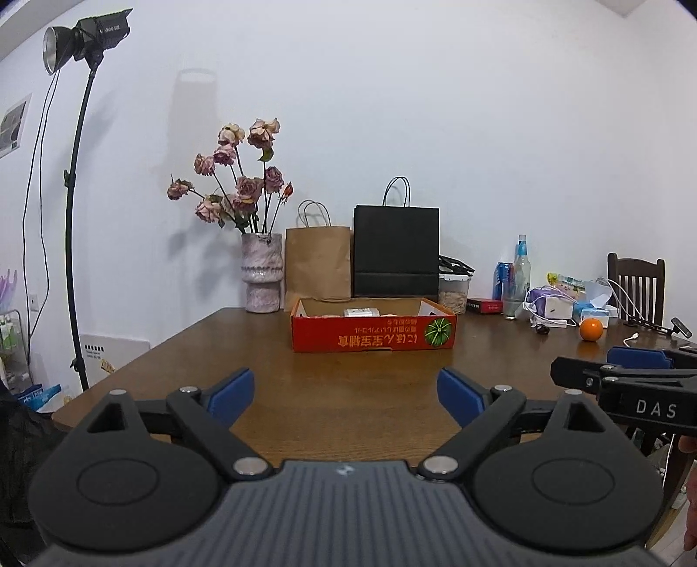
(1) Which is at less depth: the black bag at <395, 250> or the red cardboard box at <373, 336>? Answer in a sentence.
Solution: Of the black bag at <395, 250> and the red cardboard box at <373, 336>, nearest the camera position is the red cardboard box.
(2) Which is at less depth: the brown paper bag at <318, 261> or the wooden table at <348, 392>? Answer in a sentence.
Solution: Of the brown paper bag at <318, 261> and the wooden table at <348, 392>, nearest the camera position is the wooden table.
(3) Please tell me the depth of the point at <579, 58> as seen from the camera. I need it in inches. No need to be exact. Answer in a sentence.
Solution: Relative to the camera, the point at <579, 58> sits at a depth of 37 in.
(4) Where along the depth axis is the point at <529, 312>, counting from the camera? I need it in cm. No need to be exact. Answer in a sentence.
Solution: Looking through the camera, the point at <529, 312> is about 85 cm away.
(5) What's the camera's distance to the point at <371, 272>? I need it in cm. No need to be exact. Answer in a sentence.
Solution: From the viewpoint of this photo, the point at <371, 272> is 95 cm away.
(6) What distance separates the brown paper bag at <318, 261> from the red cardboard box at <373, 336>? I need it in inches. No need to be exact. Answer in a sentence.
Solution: A string stretched from the brown paper bag at <318, 261> to the red cardboard box at <373, 336> would measure 17 in.
